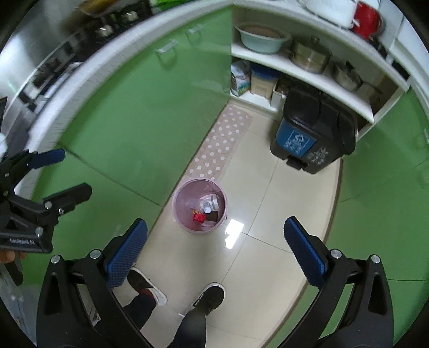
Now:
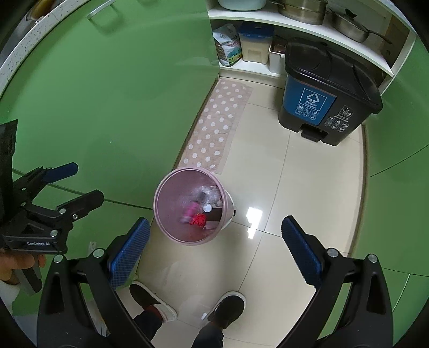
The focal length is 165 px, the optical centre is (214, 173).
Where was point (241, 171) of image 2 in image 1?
[235, 185]
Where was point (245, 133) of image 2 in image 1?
[242, 156]
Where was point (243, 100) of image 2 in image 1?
[244, 127]
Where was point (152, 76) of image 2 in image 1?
[185, 105]
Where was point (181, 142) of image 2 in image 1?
[191, 155]
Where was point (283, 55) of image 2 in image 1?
[284, 96]
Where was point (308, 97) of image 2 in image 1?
[296, 136]
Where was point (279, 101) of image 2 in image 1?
[273, 133]
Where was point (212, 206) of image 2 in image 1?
[211, 209]
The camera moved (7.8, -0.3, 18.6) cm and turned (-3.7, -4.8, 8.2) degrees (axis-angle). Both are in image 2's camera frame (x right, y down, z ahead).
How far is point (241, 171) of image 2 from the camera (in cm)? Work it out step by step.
Match in image 1: (235, 185)
Lens distortion: small
Without the rotation = (235, 185) rotated by (3.7, 4.8, -8.2) degrees = (250, 170)
Shift in x = 250 − 241 = 9 px, too small to triangulate
Depth by eye ≈ 72.0 cm
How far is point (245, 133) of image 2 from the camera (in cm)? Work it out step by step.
Match in image 1: (242, 156)
Lens distortion: small
Without the rotation = (242, 156) rotated by (3.7, 4.8, -8.2) degrees = (253, 140)
Shift in x = 253 − 245 = 8 px, too small to triangulate
Depth by eye ≈ 76.7 cm
